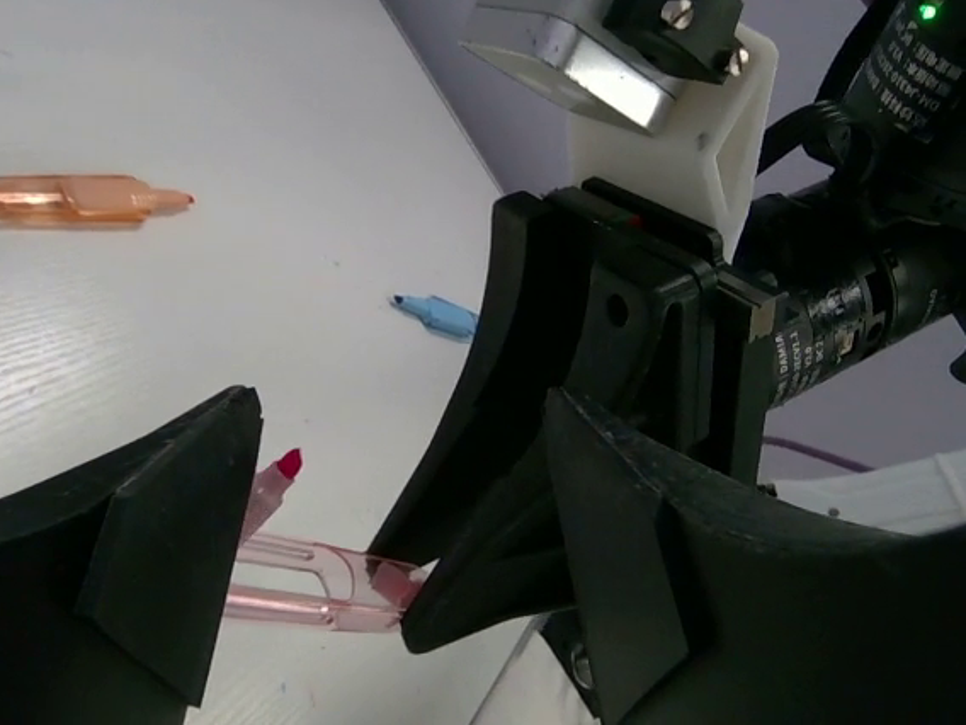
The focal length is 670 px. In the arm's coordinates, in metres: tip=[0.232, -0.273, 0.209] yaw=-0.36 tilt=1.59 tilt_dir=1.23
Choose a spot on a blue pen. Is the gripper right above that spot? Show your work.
Blue pen: pixel (434, 315)
Where the gripper would land: (71, 612)
Gap right in the picture ≈ 0.183 m
Gap up in the picture ≈ 0.253 m
Picture right, in the arm's axes = (cos(yaw), sin(yaw)) = (cos(-0.36), sin(-0.36)) = (0.936, -0.352)
Picture up, in the arm's axes = (-sin(yaw), cos(yaw)) = (0.352, 0.936)
Move = gap right · picture right + gap up · picture up = 0.183 · (0.936, -0.352) + 0.253 · (0.352, 0.936) = (0.260, 0.172) m
Goal = tip + move = (0.232, -0.273) + (0.260, 0.172) = (0.492, -0.101) m
Distance to move = √(0.260² + 0.172²) = 0.312 m
Lined up (within 0.02 m)? 0.312 ≥ 0.02, so no
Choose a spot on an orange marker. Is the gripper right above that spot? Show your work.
Orange marker: pixel (79, 203)
Where the gripper would land: (71, 612)
Gap right in the picture ≈ -0.065 m
Gap up in the picture ≈ 0.182 m
Picture right, in the arm's axes = (cos(yaw), sin(yaw)) = (cos(-0.36), sin(-0.36)) = (0.936, -0.352)
Picture up, in the arm's axes = (-sin(yaw), cos(yaw)) = (0.352, 0.936)
Move = gap right · picture right + gap up · picture up = -0.065 · (0.936, -0.352) + 0.182 · (0.352, 0.936) = (0.003, 0.193) m
Goal = tip + move = (0.232, -0.273) + (0.003, 0.193) = (0.235, -0.080) m
Distance to move = √(0.003² + 0.193²) = 0.193 m
Lined up (within 0.02 m)? 0.193 ≥ 0.02, so no
